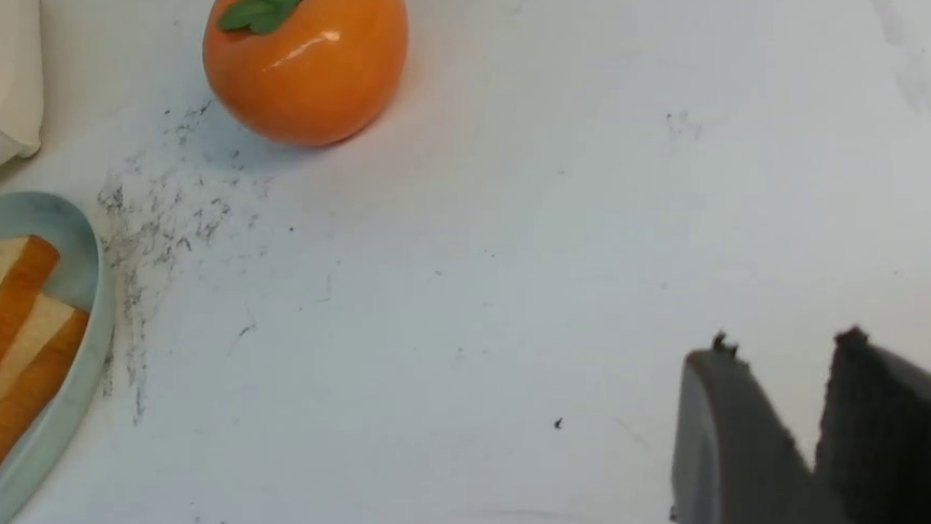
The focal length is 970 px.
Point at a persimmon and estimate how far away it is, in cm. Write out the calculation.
Pixel: (305, 36)
Edges: (211, 12), (404, 65)
Size in pixels = sqrt((404 - 211)^2 + (65 - 12)^2) = 200 px
Actual size: about 8.1 cm
Distance from the camera = focal length * actual size / size in pixels = 970 * 8.1 / 200 = 39.3 cm
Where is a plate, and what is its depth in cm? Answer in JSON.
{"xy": [4, 216], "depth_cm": 45.6}
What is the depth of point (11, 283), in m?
0.382
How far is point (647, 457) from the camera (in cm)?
25.3
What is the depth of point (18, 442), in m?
0.367
